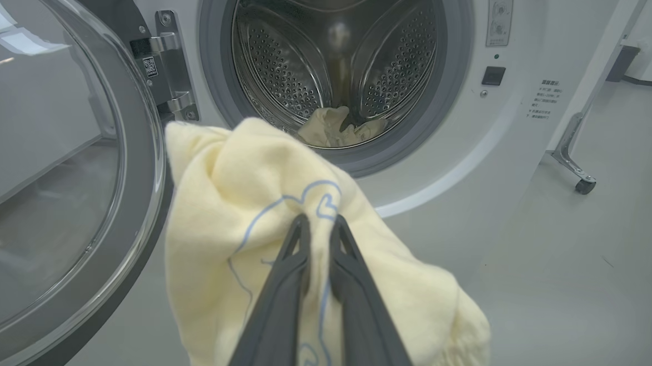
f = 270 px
[INFO] the open door @ x=48, y=210 camera range: 22.3 cm.
[INFO] farther one between point x=108, y=199 and point x=32, y=266: Point x=108, y=199.
[INFO] depth reading for point x=390, y=173: 42.3 cm.
[INFO] viewer distance to point x=66, y=178: 23.4 cm.
[INFO] closer one (point x=58, y=323, point x=464, y=44): Point x=58, y=323.
[INFO] point x=438, y=206 camera distance: 42.4 cm.
